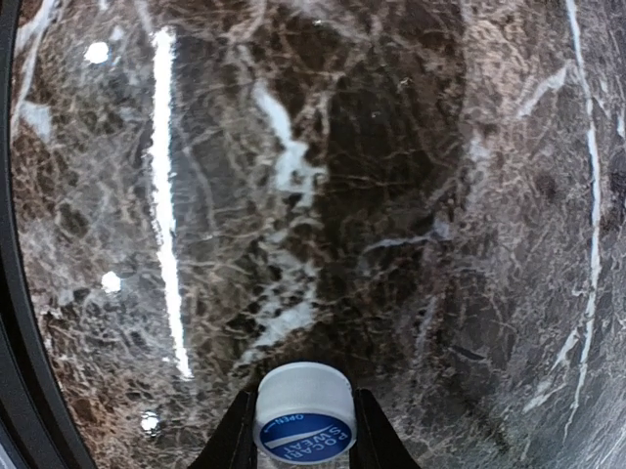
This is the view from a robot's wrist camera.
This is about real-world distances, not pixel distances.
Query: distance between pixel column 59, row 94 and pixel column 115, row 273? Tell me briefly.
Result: Straight line: 5.3 cm.
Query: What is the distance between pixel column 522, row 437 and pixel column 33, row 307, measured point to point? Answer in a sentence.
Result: It's about 21.2 cm.
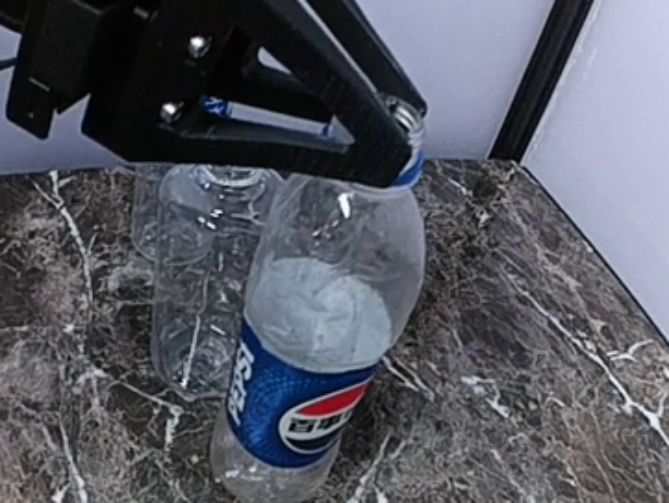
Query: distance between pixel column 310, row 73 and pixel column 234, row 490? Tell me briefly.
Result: Straight line: 23.5 cm.
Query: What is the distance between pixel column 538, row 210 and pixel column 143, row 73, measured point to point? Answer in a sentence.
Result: It's about 57.6 cm.
